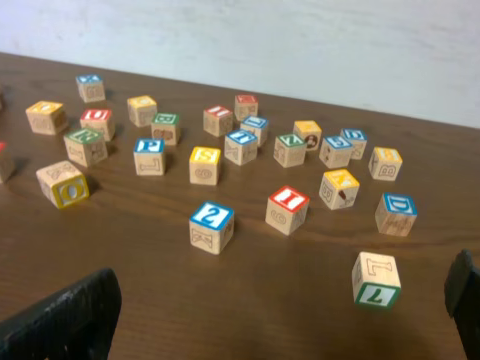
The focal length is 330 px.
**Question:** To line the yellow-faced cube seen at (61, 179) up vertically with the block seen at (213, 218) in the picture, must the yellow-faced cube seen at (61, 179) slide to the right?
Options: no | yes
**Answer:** yes

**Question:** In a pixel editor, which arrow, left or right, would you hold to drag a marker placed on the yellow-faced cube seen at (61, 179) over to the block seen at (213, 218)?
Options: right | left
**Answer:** right

